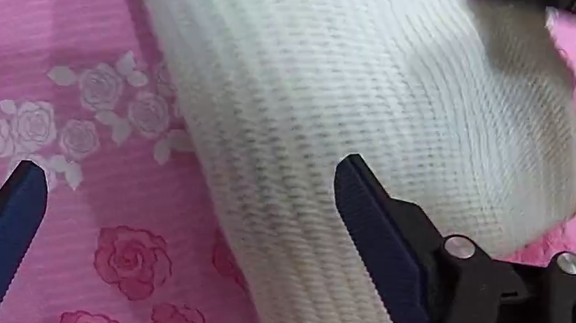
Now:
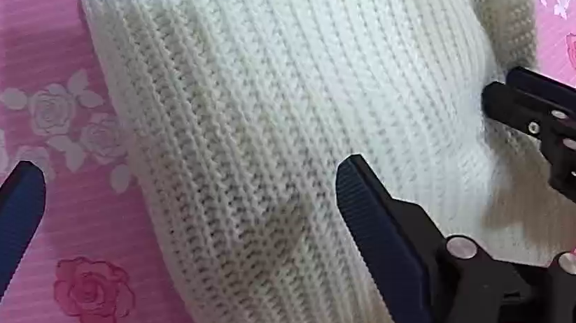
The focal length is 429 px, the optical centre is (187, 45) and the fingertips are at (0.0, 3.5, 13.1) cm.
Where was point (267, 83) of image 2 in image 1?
[308, 74]
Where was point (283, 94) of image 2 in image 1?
[321, 85]
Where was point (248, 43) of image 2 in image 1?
[289, 37]
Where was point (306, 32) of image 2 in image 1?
[338, 32]
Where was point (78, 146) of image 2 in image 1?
[125, 121]
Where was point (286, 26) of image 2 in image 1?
[322, 25]
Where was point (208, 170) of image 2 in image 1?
[252, 149]
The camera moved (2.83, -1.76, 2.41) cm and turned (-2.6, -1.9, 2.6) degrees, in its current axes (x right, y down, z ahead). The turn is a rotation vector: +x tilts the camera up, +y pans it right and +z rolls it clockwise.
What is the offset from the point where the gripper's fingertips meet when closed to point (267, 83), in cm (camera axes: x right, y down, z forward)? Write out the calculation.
Same point in image 1: (308, 74)
Lens distortion: small
Corrected for the turn = (308, 74) rotated by (2.6, 1.9, -2.6) degrees = (324, 49)
Shift in x = 324 − 267 = 57 px
Pixels from centre = 324 − 187 = 137 px
Depth = (focal length × move right − pixels from centre × move ahead) / shift = (429 × 2.83 − 137 × 2.41) / 57 = (1214.07 − 330.17) / 57 = 883.9 / 57 = 15.5 cm
Right of the camera = (x − centre x) × depth / focal length = (267 − 187) × 15.5 / 429 = 2.9 cm
Down from the camera = (y − centre y) × depth / focal length = (83 − 45) × 15.5 / 429 = 1.4 cm
Offset = (right, down, depth) − fingertips = (2.9, 1.4, 15.5) − (0.0, 3.5, 13.1) = (2.9, -2.1, 2.4) cm
Between the fingers? no
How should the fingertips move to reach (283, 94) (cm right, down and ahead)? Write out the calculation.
Same point in image 1: (321, 85)
Lens distortion: too large to triangulate
Depth ≈ 14.5 cm
Right of the camera = (x − centre x) × depth / focal length = (283 − 187) × 14.5 / 429 = 3.2 cm
Down from the camera = (y − centre y) × depth / focal length = (94 − 45) × 14.5 / 429 = 1.7 cm
Offset = (right, down, depth) − fingertips = (3.2, 1.7, 14.5) − (0.0, 3.5, 13.1) = (3.2, -1.8, 1.4) cm
Between the fingers? no
